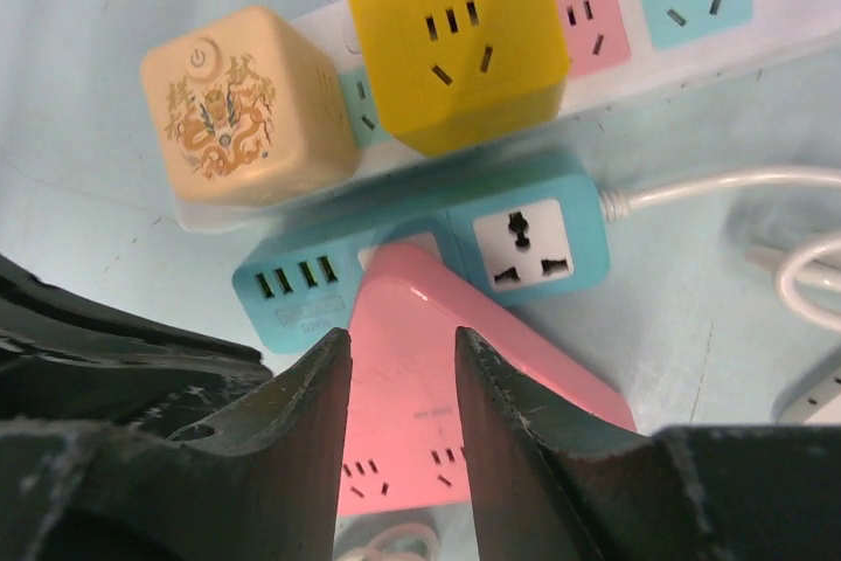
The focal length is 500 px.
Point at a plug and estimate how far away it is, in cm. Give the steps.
Position in the image: (466, 59)
Opposite edges: (369, 77), (564, 77)
Span in the image = 564 - 369 = 195 px
Physical span ≈ 5.9 cm
Depth = focal length * physical span / span in the image = 500 * 5.9 / 195 = 15.1 cm
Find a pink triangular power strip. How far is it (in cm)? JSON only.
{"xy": [404, 456], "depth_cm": 21.6}
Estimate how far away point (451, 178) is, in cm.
23.5
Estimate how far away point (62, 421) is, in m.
0.143
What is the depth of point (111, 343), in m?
0.150
